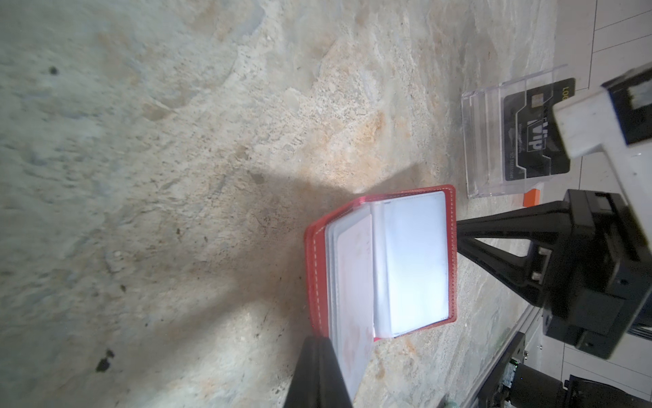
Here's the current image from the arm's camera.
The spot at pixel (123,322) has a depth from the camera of 0.09 m.
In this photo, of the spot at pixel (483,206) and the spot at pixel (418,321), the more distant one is the spot at pixel (483,206).
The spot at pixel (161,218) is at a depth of 0.09 m.
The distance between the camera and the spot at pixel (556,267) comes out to 0.17 m.
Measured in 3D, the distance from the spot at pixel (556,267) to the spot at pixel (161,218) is 0.25 m.
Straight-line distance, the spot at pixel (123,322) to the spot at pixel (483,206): 0.36 m.
